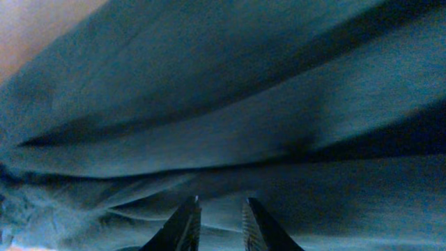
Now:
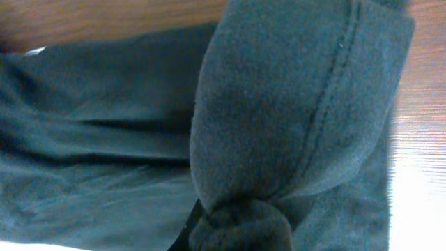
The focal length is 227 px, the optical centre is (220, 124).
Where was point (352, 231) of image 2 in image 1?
out of view
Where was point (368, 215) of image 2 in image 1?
out of view
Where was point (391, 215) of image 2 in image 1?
out of view
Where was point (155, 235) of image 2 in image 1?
out of view
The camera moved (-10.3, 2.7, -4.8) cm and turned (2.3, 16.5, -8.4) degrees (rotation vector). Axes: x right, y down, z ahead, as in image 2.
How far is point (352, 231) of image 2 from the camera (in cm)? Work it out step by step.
Match in image 1: out of view, so can't triangulate
Depth by eye ≈ 18.5 cm
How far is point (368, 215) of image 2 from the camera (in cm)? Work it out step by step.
Match in image 1: out of view, so can't triangulate
Depth by eye ≈ 18.1 cm
